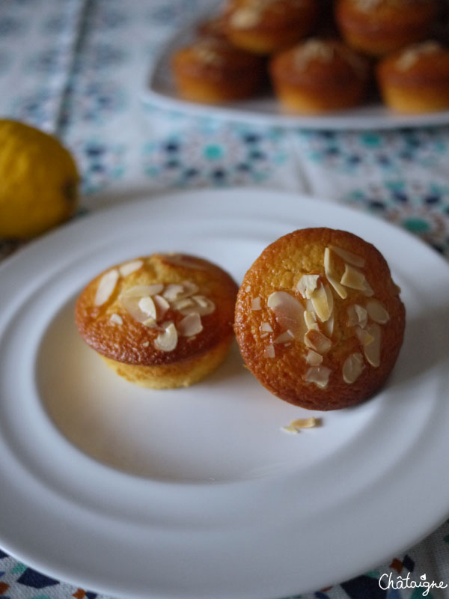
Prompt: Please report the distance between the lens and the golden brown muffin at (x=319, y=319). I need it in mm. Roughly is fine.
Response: About 328 millimetres from the camera.

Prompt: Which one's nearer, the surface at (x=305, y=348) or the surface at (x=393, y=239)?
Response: The surface at (x=305, y=348) is closer.

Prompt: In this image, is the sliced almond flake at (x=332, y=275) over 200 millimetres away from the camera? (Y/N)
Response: Y

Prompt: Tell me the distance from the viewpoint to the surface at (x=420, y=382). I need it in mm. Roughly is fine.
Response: That's 340 millimetres.

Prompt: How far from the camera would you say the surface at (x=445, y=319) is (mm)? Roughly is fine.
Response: 364 millimetres, roughly.

